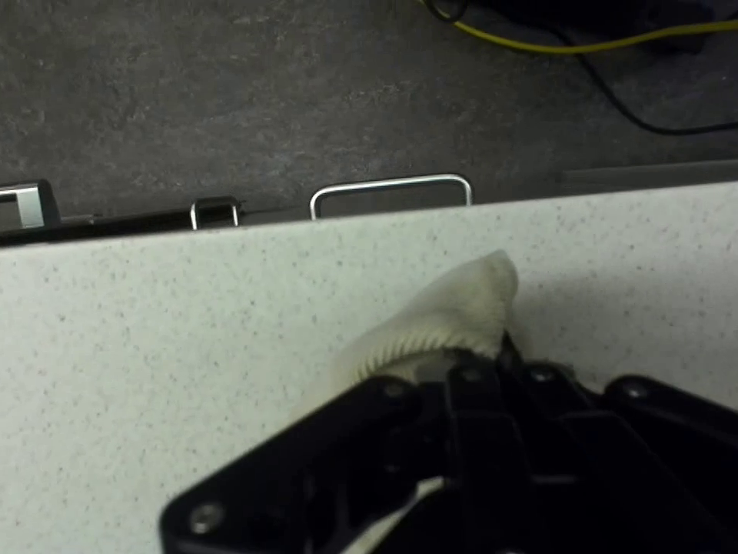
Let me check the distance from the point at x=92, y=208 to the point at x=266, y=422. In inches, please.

46.3in.

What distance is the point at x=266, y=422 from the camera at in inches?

11.3in.

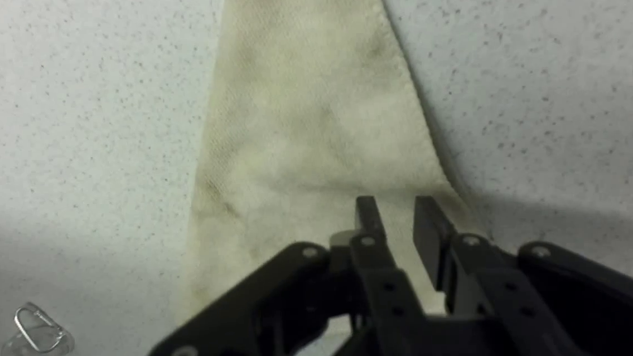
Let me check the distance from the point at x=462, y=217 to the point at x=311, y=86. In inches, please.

4.3in.

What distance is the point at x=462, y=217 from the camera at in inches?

8.8in.

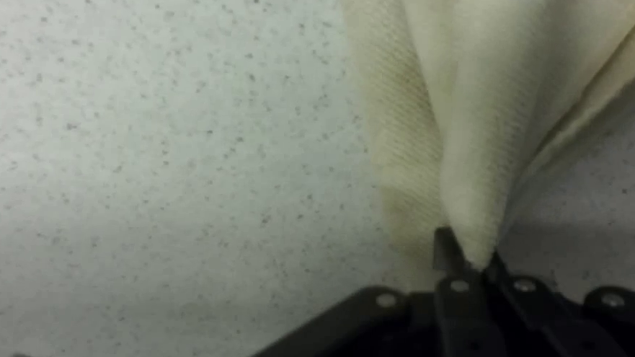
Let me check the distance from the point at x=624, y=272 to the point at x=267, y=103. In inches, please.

5.9in.

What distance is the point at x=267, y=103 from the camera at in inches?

7.8in.

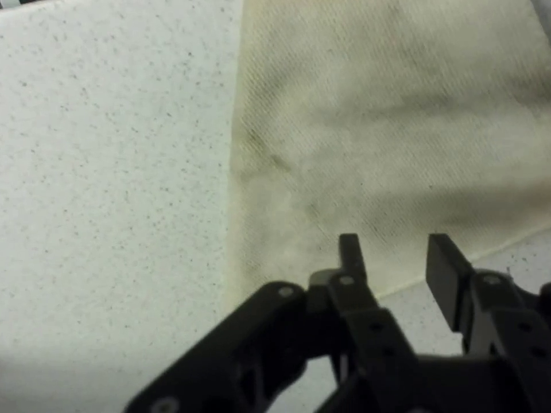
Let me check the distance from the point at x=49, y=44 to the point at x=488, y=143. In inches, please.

9.4in.

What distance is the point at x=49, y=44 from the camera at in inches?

9.3in.

